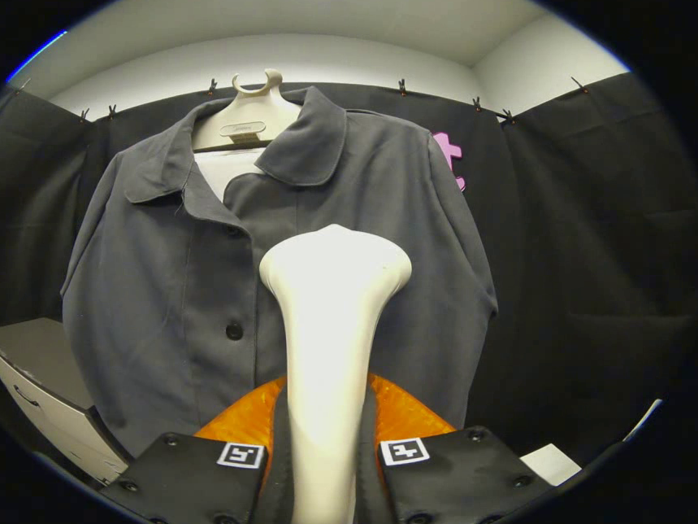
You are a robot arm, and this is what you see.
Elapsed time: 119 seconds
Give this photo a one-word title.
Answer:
Laundry
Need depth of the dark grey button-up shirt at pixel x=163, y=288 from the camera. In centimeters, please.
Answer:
Approximately 20.4 centimetres.
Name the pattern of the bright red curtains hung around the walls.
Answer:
The curtains are black and plain.
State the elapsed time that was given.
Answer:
The elapsed time is 119 seconds.
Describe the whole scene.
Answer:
A dark grey collared garment with buttons hangs on a pale hanger in front of black curtains clipped up along the walls. In the foreground, a gripper with orange fingers and square black-and-white markers holds a smooth white object. A pale piece of furniture with a dark handle stands at the left, and something pink shows behind the garment.
